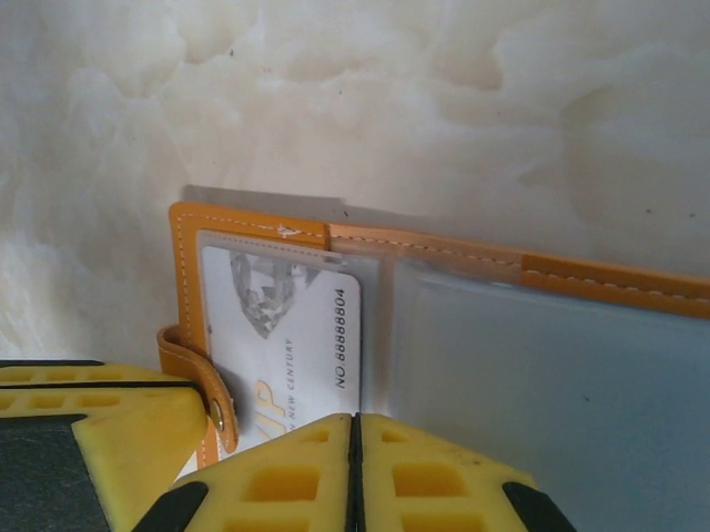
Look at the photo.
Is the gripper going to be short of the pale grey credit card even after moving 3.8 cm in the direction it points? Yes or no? No.
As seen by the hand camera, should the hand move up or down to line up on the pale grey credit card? Up.
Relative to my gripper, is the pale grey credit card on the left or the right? Left.
